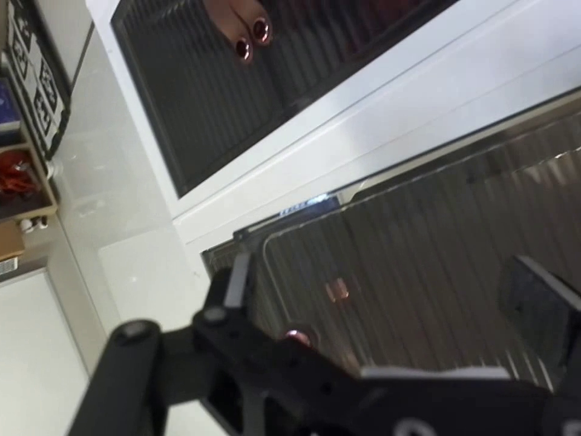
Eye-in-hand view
Question: Find the distance between the spot at 52,200 and the spot at 338,251. In m, please.
Answer: about 2.08 metres

Question: How far is it from the spot at 68,137 over to the spot at 239,200 in m?
Answer: about 1.61 metres

Question: need distance the spot at 1,102 to the spot at 221,308
In m, please.
Answer: about 2.43 metres

Question: Can you tell how far the spot at 1,102 is from the camera in m?
Answer: about 2.07 metres

